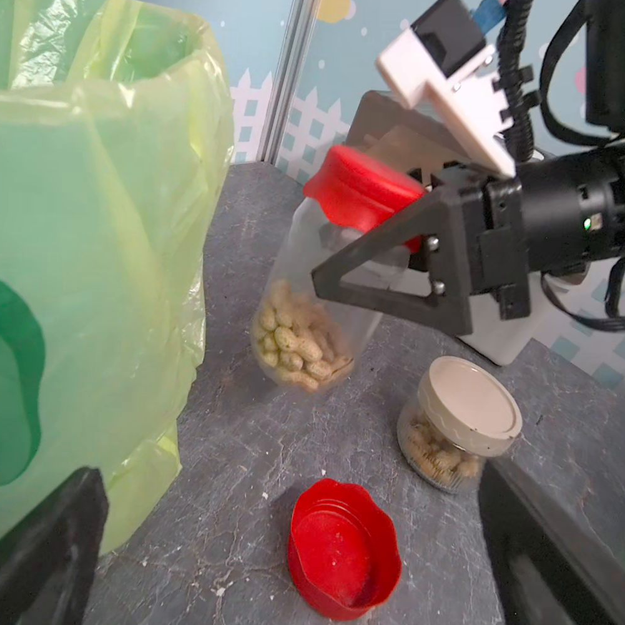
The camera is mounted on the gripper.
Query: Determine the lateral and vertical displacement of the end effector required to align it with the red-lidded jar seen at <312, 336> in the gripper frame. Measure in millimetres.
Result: 15 mm right, 68 mm down
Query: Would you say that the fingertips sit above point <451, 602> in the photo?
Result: yes
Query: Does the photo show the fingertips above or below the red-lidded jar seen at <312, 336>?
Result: below
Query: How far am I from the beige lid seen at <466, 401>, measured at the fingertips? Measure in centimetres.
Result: 28.9 cm
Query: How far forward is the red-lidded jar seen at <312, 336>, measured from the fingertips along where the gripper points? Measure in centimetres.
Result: 14.5 cm
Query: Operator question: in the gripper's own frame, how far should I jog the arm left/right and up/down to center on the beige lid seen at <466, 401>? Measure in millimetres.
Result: 145 mm right, 163 mm down
